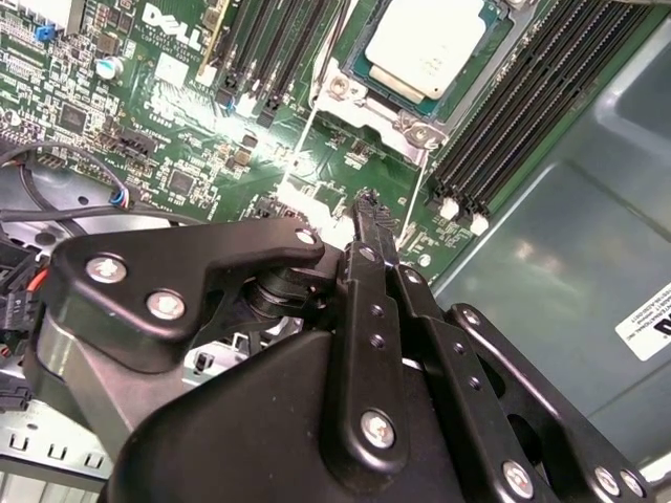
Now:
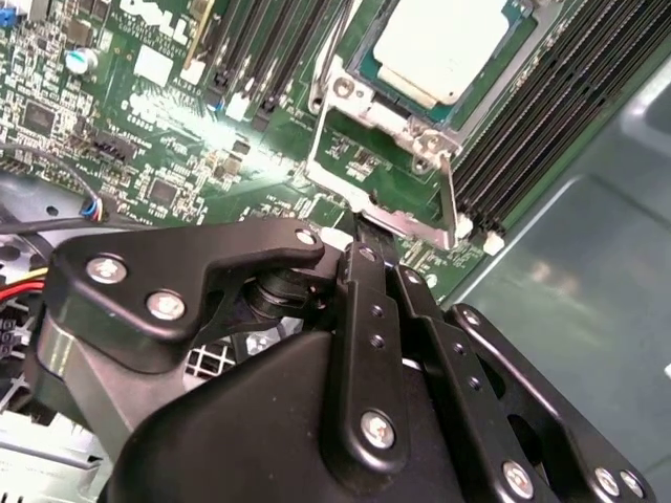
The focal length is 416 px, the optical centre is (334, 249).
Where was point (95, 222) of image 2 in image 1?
[123, 209]
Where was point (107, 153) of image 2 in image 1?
[132, 148]
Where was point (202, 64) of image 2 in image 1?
[214, 69]
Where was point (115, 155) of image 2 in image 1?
[139, 150]
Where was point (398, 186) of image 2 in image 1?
[392, 173]
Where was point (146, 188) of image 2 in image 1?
[166, 178]
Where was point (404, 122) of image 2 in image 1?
[395, 115]
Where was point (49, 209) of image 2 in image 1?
[80, 198]
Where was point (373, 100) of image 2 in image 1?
[367, 96]
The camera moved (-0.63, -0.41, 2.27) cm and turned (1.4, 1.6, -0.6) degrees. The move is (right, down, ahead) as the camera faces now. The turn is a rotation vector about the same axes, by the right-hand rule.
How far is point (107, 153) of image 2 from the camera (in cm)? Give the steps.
Same point in image 1: (132, 148)
Lens distortion: small
Without the rotation = (132, 148) rotated by (-1.4, -1.6, 0.6) degrees = (120, 155)
Parallax in x = 120 - 107 = 13 px
Pixels from centre = 120 - 334 = -214 px
Depth = (focal length * move right - pixels from centre * move ahead) / parallax = (416 * (-0.63) - (-214) * 2.27) / 13 = (-262.08 - (-485.78)) / 13 = 223.7 / 13 = 17.2 cm
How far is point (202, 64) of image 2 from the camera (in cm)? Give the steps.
Same point in image 1: (214, 69)
Lens distortion: small
Without the rotation = (214, 69) rotated by (-1.4, -1.6, 0.6) degrees = (204, 78)
Parallax in y = 78 - 64 = 14 px
Pixels from centre = 78 - 249 = -171 px
Depth = (focal length * move down - pixels from centre * move ahead) / parallax = (416 * (-0.41) - (-171) * 2.27) / 14 = (-170.56 - (-388.17)) / 14 = 217.61 / 14 = 15.5 cm
